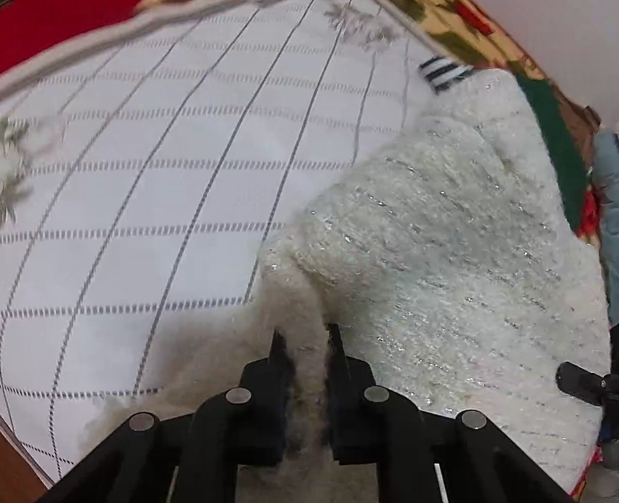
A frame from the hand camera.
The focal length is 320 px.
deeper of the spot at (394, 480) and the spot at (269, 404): The spot at (269, 404)
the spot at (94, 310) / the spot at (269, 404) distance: 17.0 cm
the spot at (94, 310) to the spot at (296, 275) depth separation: 6.5 cm
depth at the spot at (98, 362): 16.7 cm
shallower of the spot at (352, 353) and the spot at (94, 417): The spot at (352, 353)
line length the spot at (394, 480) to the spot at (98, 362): 20.1 cm
